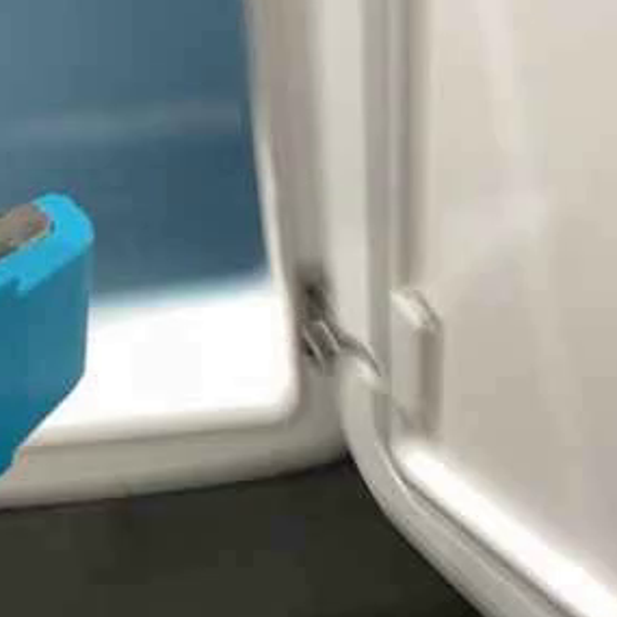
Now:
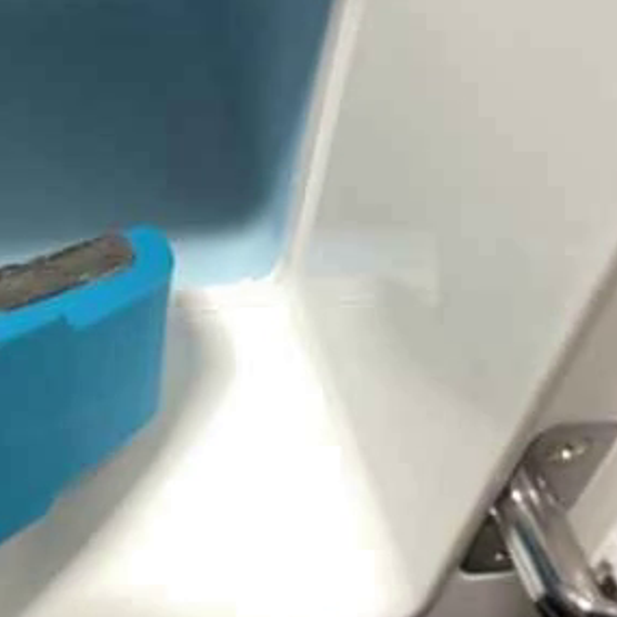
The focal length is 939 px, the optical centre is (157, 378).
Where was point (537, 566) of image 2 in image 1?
[311, 334]
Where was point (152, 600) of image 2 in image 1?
[179, 405]
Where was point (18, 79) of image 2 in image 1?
[156, 236]
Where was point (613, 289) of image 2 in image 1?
[286, 201]
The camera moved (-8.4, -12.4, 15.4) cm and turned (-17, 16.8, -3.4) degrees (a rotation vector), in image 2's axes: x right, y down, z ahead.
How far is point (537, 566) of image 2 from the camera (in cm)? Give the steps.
Same point in image 1: (311, 334)
Lens distortion: small
Without the rotation = (311, 334) rotated by (17, -16.8, 3.4) degrees = (44, 43)
Shift in y = 43 - 566 = -523 px
Pixels from centre = 43 - 378 = -335 px
Depth = (focal length * move down - pixels from centre * move ahead) / shift = (939 * (-12.4) - (-335) * 15.4) / (-523) = (-11643.6 - (-5159)) / (-523) = -6484.6 / (-523) = 12.4 cm
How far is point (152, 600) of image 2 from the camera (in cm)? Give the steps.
Same point in image 1: (179, 405)
Lens distortion: small
Without the rotation = (179, 405) rotated by (17, -16.8, 3.4) degrees = (-102, 106)
Shift in y = 106 - 600 = -494 px
Pixels from centre = 106 - 378 = -272 px
Depth = (focal length * move down - pixels from centre * move ahead) / shift = (939 * (-12.4) - (-272) * 15.4) / (-494) = (-11643.6 - (-4188.8)) / (-494) = -7454.8 / (-494) = 15.1 cm
